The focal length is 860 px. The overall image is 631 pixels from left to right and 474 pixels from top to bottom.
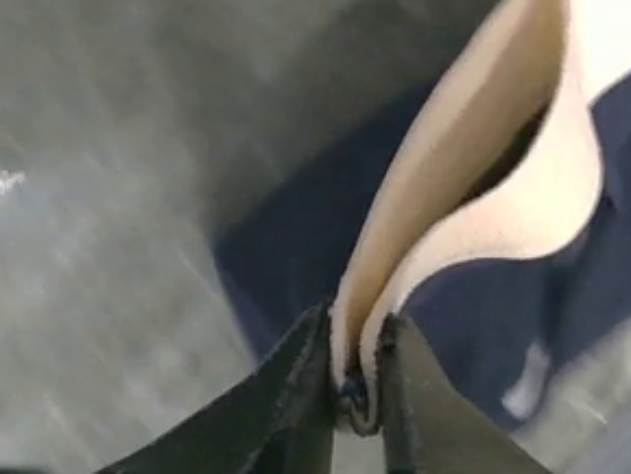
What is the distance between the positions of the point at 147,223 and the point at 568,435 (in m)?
0.197

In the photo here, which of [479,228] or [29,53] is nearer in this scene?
[479,228]

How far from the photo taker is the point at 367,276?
138 millimetres

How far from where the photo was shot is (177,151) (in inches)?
8.38

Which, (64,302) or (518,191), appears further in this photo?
(64,302)

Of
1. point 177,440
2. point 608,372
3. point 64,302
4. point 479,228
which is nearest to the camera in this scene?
point 177,440

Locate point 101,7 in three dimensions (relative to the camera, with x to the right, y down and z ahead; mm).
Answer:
(-47, -50, 192)

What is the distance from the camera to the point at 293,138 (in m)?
0.225

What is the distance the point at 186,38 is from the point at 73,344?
0.267 feet

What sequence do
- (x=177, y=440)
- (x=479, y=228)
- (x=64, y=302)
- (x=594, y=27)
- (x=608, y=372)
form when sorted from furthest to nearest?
(x=608, y=372), (x=64, y=302), (x=594, y=27), (x=479, y=228), (x=177, y=440)

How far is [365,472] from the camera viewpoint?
0.938ft

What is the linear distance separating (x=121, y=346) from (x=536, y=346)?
0.138 m

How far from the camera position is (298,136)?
0.740 feet

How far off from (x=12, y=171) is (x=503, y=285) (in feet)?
0.482

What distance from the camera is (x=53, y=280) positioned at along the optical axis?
212 millimetres

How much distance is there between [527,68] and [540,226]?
0.097ft

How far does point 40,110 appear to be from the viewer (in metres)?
0.195

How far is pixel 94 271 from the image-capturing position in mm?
216

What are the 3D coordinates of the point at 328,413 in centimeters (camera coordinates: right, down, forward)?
(0.2, 2.9, 14.0)

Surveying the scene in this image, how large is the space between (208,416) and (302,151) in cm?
13.7

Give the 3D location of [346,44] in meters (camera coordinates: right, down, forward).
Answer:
(0.008, -0.050, 0.221)

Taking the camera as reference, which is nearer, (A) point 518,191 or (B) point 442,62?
(A) point 518,191

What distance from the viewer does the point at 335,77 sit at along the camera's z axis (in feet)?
0.733
